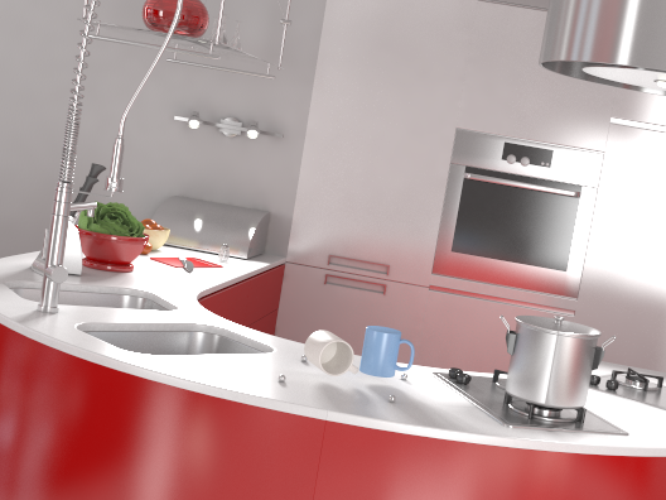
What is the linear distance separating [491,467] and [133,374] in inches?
29.5

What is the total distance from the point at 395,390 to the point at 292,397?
295 mm

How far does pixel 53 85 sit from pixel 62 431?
260 cm

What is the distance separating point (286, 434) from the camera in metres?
2.20

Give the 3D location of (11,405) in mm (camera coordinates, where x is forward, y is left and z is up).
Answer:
(2556, 712, -348)

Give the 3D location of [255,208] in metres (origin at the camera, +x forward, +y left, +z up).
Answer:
(4.63, 0.31, 0.17)

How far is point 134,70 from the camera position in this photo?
4675 millimetres

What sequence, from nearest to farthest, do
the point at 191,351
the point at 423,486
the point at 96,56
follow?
1. the point at 423,486
2. the point at 191,351
3. the point at 96,56

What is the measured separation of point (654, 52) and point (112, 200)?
9.59 feet

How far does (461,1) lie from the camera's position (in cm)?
443

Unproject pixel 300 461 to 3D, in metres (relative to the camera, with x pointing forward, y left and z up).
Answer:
(2.20, 0.06, -0.41)

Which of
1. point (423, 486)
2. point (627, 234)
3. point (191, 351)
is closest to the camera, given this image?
point (423, 486)

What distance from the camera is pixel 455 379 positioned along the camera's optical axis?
8.67ft

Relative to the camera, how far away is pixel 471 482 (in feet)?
7.16

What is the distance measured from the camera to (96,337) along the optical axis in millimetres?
2695

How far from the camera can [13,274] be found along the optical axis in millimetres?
3184

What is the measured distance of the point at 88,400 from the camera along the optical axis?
7.81 feet

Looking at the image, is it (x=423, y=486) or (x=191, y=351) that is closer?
(x=423, y=486)

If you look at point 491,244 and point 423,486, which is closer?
point 423,486

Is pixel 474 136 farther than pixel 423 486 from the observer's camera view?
Yes

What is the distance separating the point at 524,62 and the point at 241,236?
4.30 feet

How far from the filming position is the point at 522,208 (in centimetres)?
446

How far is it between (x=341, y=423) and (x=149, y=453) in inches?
16.3
